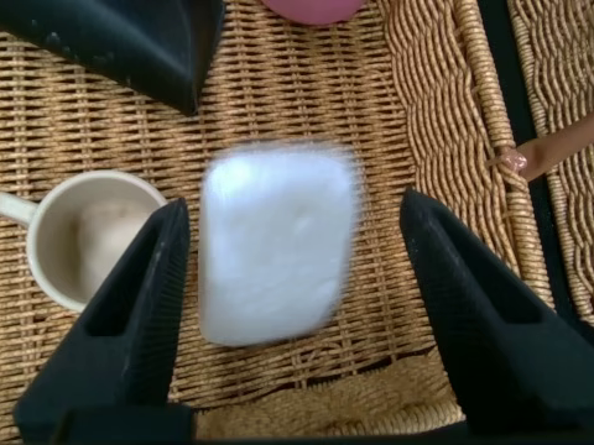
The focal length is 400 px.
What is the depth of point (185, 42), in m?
0.168
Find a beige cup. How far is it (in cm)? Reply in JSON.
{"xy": [84, 223], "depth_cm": 18.0}
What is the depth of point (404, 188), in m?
0.228
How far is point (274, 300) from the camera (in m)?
0.134
